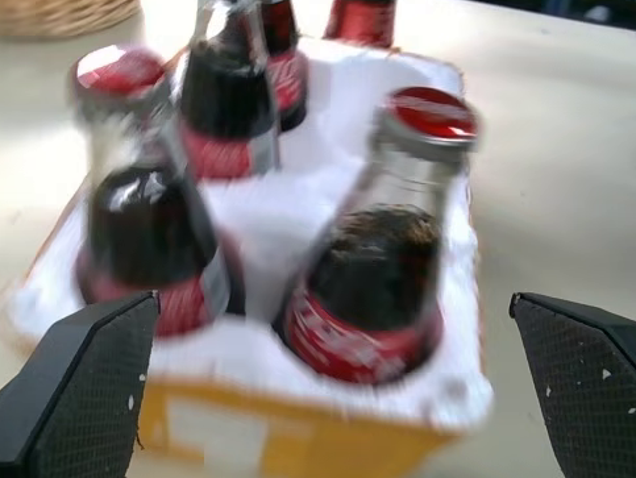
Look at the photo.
Q: Estimate the distance between the camera and the spot at (569, 340).
[A] 84 millimeters
[B] 172 millimeters
[C] 41 millimeters
A: [A]
Q: Estimate the distance between the camera and the spot at (165, 432).
[A] 40 millimeters
[B] 206 millimeters
[C] 69 millimeters
[D] 120 millimeters
A: [B]
Q: Estimate the distance between the camera and the spot at (94, 216).
[A] 160 millimeters
[B] 74 millimeters
[C] 109 millimeters
[D] 234 millimeters
A: [A]
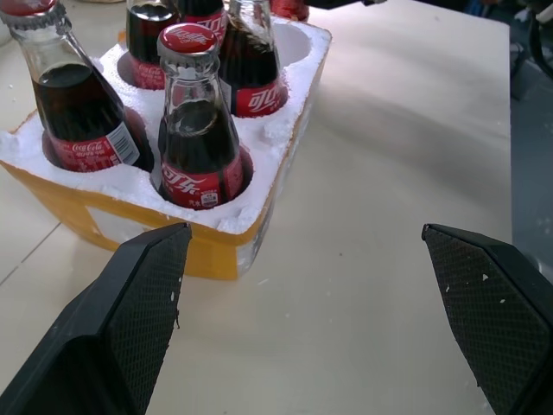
Q: Estimate the distance between the camera and the spot at (469, 331).
[A] 18 millimeters
[B] 79 millimeters
[C] 38 millimeters
[D] 9 millimeters
A: [B]
Q: Estimate the distance between the camera and the spot at (293, 35).
[A] 322 millimeters
[B] 191 millimeters
A: [A]
Q: Estimate the distance between the camera and the spot at (51, 156).
[A] 208 millimeters
[B] 100 millimeters
A: [A]
